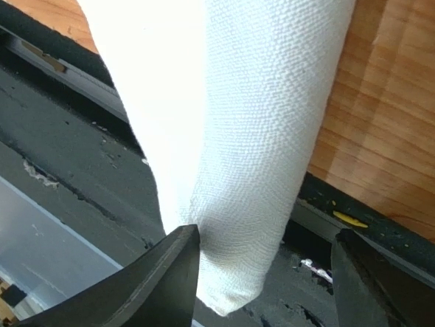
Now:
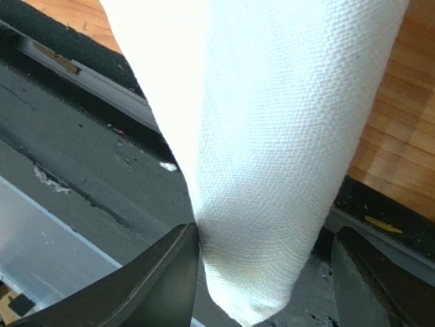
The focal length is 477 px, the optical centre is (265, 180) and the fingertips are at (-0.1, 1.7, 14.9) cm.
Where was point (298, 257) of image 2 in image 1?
[267, 250]
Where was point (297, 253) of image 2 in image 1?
[265, 246]
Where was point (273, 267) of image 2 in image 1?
[244, 259]
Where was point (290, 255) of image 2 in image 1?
[259, 248]
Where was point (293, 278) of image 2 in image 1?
[264, 269]
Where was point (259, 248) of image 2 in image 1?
[231, 241]
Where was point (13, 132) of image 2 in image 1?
[3, 127]
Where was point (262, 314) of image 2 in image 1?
[236, 302]
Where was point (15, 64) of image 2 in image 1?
[4, 63]
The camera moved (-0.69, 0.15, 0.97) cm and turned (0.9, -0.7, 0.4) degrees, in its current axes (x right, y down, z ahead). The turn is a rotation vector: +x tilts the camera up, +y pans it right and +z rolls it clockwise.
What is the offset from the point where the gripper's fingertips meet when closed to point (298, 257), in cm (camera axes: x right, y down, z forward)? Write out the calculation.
In image 1: (267, 250)
Lens distortion: small
Without the rotation = (267, 250) rotated by (-0.9, 0.7, -0.4) degrees = (273, 258)
Disparity in x = 273 − 298 = -25 px
Pixels from centre = 273 − 265 = 8 px
Depth = (focal length × move right − pixels from centre × move ahead) / disparity = (477 × (-0.69) − 8 × 0.97) / (-25) = (-329.13 − 7.76) / (-25) = -336.89 / (-25) = 13.5 cm
Right of the camera = (x − centre x) × depth / focal length = (298 − 265) × 13.5 / 477 = 0.9 cm
Down from the camera = (y − centre y) × depth / focal length = (257 − 180) × 13.5 / 477 = 2.2 cm
Offset = (right, down, depth) − fingertips = (0.9, 2.2, 13.5) − (-0.1, 1.7, 14.9) = (1.0, 0.5, -1.4) cm
Would closing now pinch that exact spot? yes
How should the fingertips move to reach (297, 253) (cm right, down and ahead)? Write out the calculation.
In image 1: (265, 246)
Lens distortion: small
Without the rotation = (265, 246) rotated by (-0.9, 0.7, -0.4) degrees = (271, 254)
Disparity in x = 271 − 297 = -26 px
Pixels from centre = 271 − 265 = 6 px
Depth = (focal length × move right − pixels from centre × move ahead) / disparity = (477 × (-0.69) − 6 × 0.97) / (-26) = (-329.13 − 5.82) / (-26) = -334.95 / (-26) = 12.9 cm
Right of the camera = (x − centre x) × depth / focal length = (297 − 265) × 12.9 / 477 = 0.9 cm
Down from the camera = (y − centre y) × depth / focal length = (253 − 180) × 12.9 / 477 = 2.0 cm
Offset = (right, down, depth) − fingertips = (0.9, 2.0, 12.9) − (-0.1, 1.7, 14.9) = (1.0, 0.3, -2.0) cm
Would closing now pinch that exact spot? maybe
